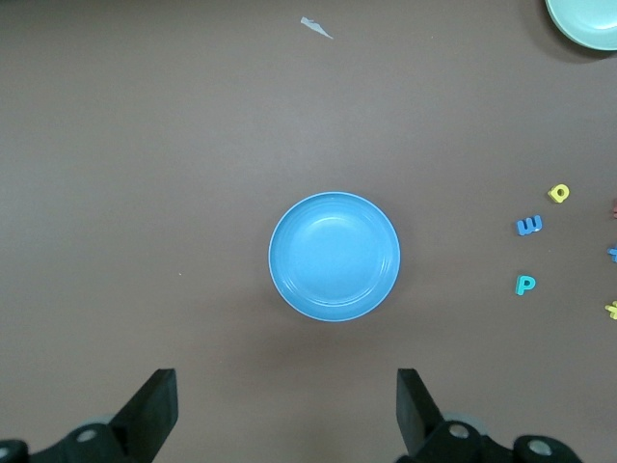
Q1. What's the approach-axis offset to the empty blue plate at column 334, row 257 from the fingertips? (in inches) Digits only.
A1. 16.4

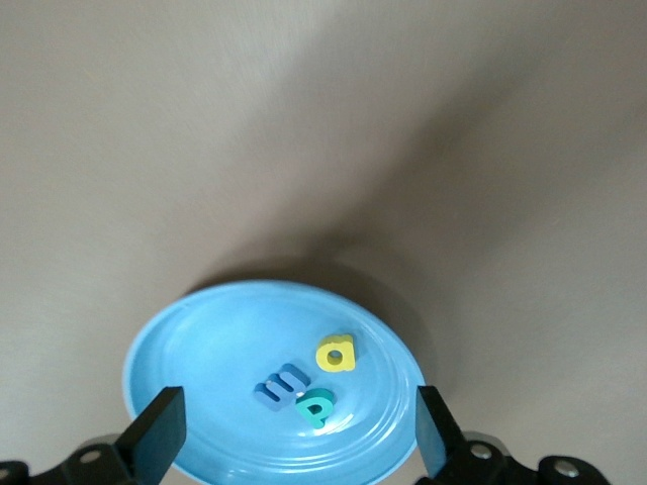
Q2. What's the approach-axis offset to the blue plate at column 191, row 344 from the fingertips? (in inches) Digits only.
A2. 3.7

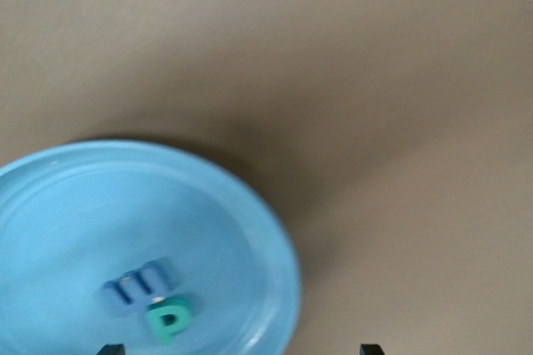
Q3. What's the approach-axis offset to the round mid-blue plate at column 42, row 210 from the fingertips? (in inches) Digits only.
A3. 2.0

